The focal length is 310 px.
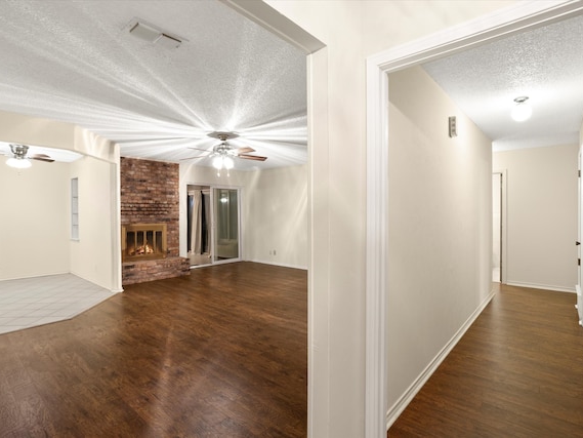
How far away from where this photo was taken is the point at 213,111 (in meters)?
3.52

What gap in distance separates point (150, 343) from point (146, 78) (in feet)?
8.38

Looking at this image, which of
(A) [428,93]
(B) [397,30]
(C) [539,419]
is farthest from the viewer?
(A) [428,93]

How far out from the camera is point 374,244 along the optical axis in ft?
5.09

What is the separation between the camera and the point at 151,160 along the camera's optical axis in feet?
21.7

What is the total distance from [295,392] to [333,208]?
1.64 meters

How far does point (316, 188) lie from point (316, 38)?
63 cm

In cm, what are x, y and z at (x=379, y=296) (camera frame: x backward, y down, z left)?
(-158, 39, -44)

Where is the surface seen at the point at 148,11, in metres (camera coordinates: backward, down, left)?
(-1.81, -1.22, 0.84)

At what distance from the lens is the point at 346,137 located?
149cm

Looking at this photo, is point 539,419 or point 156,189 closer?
point 539,419

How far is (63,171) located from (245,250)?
467 cm

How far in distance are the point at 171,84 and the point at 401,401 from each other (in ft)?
10.3

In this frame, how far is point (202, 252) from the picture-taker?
8.63m

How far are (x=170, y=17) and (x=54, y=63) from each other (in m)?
1.21

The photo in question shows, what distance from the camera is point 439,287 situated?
2799 millimetres

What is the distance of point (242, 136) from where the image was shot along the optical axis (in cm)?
472

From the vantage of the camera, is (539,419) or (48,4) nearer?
(48,4)

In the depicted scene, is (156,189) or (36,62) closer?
(36,62)

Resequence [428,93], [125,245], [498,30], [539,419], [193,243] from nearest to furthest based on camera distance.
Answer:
[498,30] → [539,419] → [428,93] → [125,245] → [193,243]

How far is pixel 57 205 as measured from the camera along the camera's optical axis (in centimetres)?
685

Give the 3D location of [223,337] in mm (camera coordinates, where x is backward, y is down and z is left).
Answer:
(-3325, 1273, 726)

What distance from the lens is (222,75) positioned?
2669 mm
